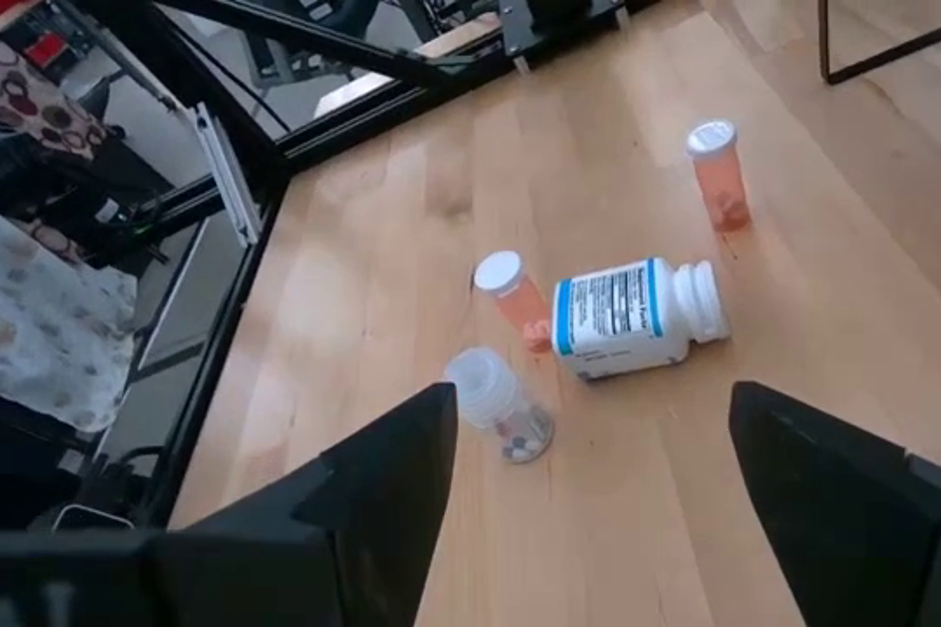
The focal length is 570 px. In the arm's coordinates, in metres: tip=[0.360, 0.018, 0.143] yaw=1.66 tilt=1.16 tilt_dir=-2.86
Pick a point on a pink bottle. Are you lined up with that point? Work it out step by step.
Pink bottle: pixel (713, 138)
Where the gripper would land if it went straight down: (746, 620)
Error right in the picture: about 0.042 m (measured in the arm's xy plane; from this camera angle, the point appears left of the landing spot)
Error up in the picture: about 0.204 m
Picture right, in the arm's axes = (cos(yaw), sin(yaw)) = (cos(1.66), sin(1.66)) = (-0.089, 0.996)
Picture up, in the arm's axes = (-sin(yaw), cos(yaw)) = (-0.996, -0.089)
Move = error right * picture right + error up * picture up = 0.042 * (-0.089, 0.996) + 0.204 * (-0.996, -0.089) = (-0.207, 0.024) m
New position = tip + move = (0.360, 0.018) + (-0.207, 0.024) = (0.153, 0.042) m
Distance to move = sqrt((-0.207)^2 + 0.024^2) = 0.208 m
Lined up (within 0.02 m)? 0.208 >= 0.02, so no
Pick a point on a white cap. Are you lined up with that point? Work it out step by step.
White cap: pixel (692, 279)
Where the gripper would land if it went straight down: (746, 620)
Error right in the picture: about 0.013 m (measured in the arm's xy plane; from this camera angle, the point appears left of the landing spot)
Error up in the picture: about 0.136 m
Picture right, in the arm's axes = (cos(yaw), sin(yaw)) = (cos(1.66), sin(1.66)) = (-0.089, 0.996)
Picture up, in the arm's axes = (-sin(yaw), cos(yaw)) = (-0.996, -0.089)
Move = error right * picture right + error up * picture up = 0.013 * (-0.089, 0.996) + 0.136 * (-0.996, -0.089) = (-0.137, 0.001) m
New position = tip + move = (0.360, 0.018) + (-0.137, 0.001) = (0.223, 0.019) m
Distance to move = sqrt((-0.137)^2 + 0.001^2) = 0.137 m
Lined up (within 0.02 m)? 0.137 >= 0.02, so no
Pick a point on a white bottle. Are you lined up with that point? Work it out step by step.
White bottle: pixel (638, 307)
Where the gripper would land if it went straight down: (746, 620)
Error right in the picture: about -0.015 m
Error up in the picture: about 0.128 m
Picture right, in the arm's axes = (cos(yaw), sin(yaw)) = (cos(1.66), sin(1.66)) = (-0.089, 0.996)
Picture up, in the arm's axes = (-sin(yaw), cos(yaw)) = (-0.996, -0.089)
Move = error right * picture right + error up * picture up = -0.015 * (-0.089, 0.996) + 0.128 * (-0.996, -0.089) = (-0.126, -0.026) m
New position = tip + move = (0.360, 0.018) + (-0.126, -0.026) = (0.234, -0.008) m
Distance to move = sqrt((-0.126)^2 + (-0.026)^2) = 0.129 m
Lined up (within 0.02 m)? 0.129 >= 0.02, so no
